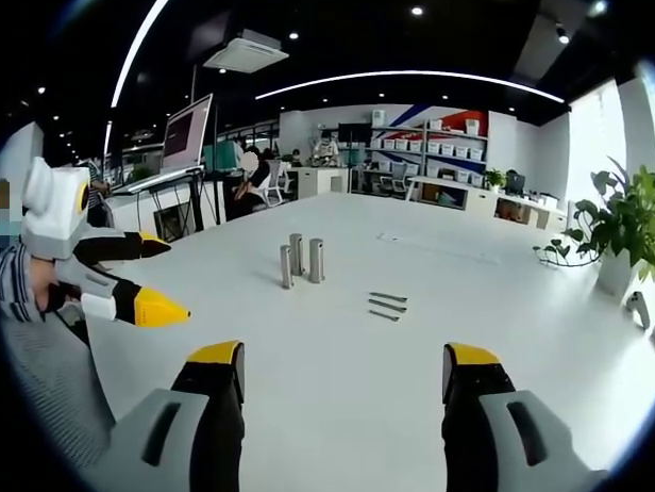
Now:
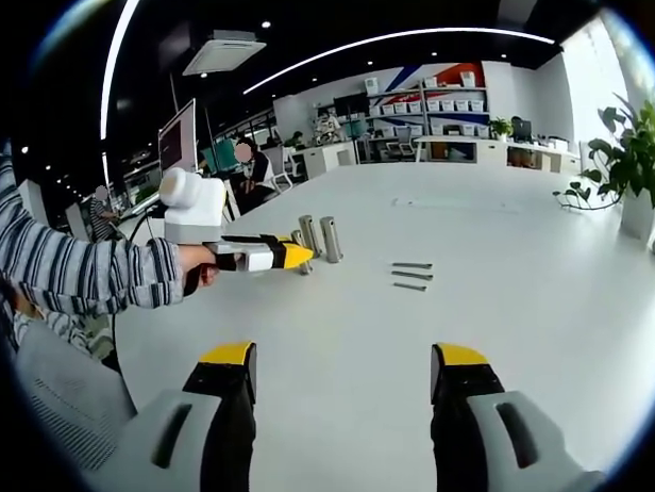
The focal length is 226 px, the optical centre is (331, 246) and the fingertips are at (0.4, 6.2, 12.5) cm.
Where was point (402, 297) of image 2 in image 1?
[377, 325]
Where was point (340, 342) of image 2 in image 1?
[315, 355]
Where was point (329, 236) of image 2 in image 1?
[314, 257]
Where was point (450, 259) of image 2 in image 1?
[424, 296]
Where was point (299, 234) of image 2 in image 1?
[287, 250]
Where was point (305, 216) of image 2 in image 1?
[296, 234]
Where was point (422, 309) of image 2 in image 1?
[395, 338]
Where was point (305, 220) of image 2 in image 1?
[296, 238]
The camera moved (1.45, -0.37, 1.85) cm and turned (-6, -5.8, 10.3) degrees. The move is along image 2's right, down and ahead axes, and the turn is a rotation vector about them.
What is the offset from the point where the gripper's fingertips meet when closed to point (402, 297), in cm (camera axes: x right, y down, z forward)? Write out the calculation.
Match in image 1: (377, 325)
Lens distortion: small
Corrected for the turn = (377, 325) rotated by (6, 5.8, -10.3) degrees = (411, 290)
Shift in x = 411 - 402 = 9 px, too small to triangulate
Depth ~ 23.5 cm
Right of the camera ~ 7.8 cm
Down from the camera ~ 5.6 cm
From the fingertips = (right, down, depth) - fingertips = (7.8, 5.6, 23.5) - (0.4, 6.2, 12.5) = (7.4, -0.6, 11.0) cm
Between the fingers? no
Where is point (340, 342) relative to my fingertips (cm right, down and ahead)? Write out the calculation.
Match in image 1: (315, 355)
Lens distortion: too large to triangulate
Depth ~ 19.9 cm
Right of the camera ~ 0.8 cm
Down from the camera ~ 9.0 cm
From the fingertips = (right, down, depth) - fingertips = (0.8, 9.0, 19.9) - (0.4, 6.2, 12.5) = (0.4, 2.8, 7.4) cm
Between the fingers? no
